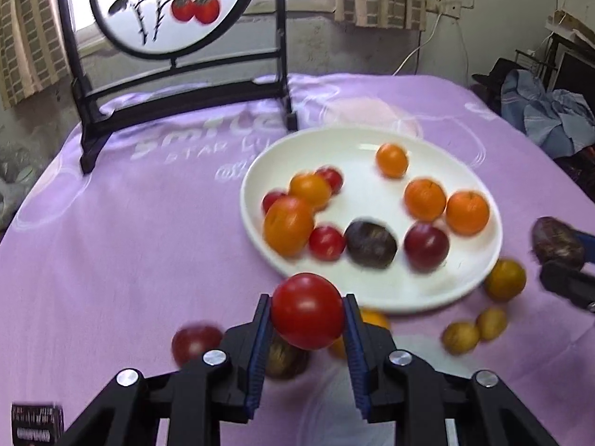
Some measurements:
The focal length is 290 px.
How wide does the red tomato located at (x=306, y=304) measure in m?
0.027 meters.
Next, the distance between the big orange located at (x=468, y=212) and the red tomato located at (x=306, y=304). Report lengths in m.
0.208 meters.
